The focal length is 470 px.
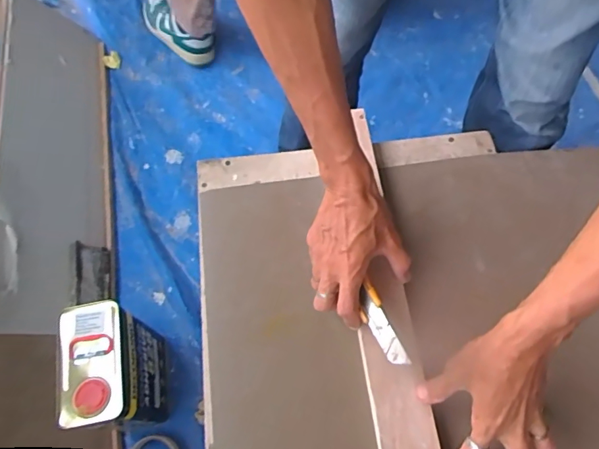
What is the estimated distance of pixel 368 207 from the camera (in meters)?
0.46

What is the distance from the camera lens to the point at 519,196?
0.58m

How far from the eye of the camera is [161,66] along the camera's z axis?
3.974 ft

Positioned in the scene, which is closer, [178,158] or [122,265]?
[122,265]

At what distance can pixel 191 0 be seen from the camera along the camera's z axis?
103.5 centimetres

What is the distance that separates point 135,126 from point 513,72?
2.824 feet

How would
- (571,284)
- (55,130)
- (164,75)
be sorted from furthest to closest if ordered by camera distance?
(164,75) → (55,130) → (571,284)

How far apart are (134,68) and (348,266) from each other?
0.98 metres

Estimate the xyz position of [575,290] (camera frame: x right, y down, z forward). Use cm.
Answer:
(19.0, 4.5, 32.0)

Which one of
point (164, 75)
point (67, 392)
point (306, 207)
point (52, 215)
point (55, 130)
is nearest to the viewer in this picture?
point (306, 207)

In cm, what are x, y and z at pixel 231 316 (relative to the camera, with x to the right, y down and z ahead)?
(-7.5, 10.2, 51.7)

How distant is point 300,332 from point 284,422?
95 millimetres

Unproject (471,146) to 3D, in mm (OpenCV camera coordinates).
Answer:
(224, -101, 606)

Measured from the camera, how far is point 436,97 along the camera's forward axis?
1148 millimetres

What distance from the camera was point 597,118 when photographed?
110.6 centimetres

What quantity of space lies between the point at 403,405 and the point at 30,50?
1.06 metres

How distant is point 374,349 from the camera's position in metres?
0.48

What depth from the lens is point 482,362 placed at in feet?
1.29

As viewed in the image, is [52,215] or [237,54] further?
[237,54]

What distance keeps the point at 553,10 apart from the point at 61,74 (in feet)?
3.27

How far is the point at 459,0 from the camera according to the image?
4.353ft

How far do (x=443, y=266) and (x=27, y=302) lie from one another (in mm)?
699

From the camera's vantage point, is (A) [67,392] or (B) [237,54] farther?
(B) [237,54]
